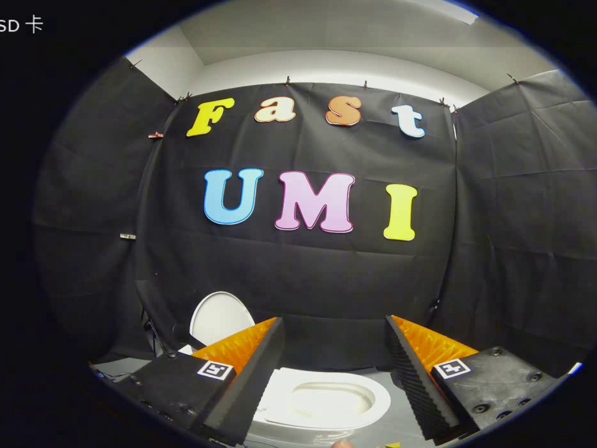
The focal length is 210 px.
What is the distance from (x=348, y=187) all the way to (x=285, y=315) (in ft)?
2.461

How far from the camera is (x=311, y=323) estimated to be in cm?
88.2

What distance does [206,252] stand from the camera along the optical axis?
95.8 cm

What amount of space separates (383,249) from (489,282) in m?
0.542

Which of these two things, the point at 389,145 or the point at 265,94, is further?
the point at 265,94

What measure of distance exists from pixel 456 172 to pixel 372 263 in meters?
0.748

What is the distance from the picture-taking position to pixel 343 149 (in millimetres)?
961

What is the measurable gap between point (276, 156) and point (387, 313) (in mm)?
1038

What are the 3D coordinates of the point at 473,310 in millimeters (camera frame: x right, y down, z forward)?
(779, 456, 622)

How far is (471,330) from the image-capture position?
59.1 cm

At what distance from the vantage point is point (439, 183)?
88.2 cm

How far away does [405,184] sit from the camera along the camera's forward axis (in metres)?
0.906

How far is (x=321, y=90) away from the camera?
3.358 feet

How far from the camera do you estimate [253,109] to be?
104.1cm

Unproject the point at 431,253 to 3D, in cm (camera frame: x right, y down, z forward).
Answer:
(64.4, 16.4, 86.4)
